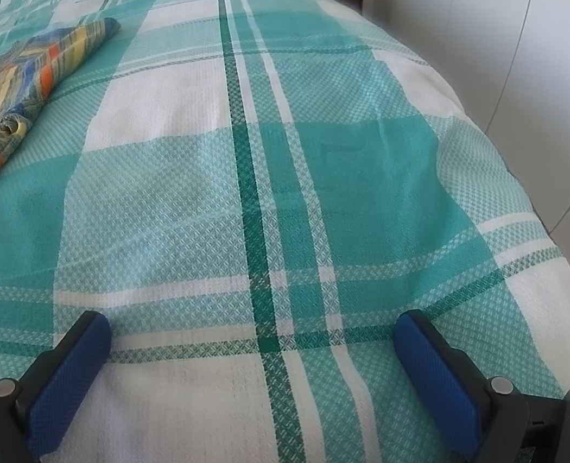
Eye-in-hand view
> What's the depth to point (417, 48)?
~119.4 centimetres
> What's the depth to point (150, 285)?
~9.4 centimetres
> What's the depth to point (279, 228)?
~11.0 centimetres
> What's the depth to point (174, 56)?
~19.2 centimetres
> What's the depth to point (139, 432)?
~7.1 centimetres
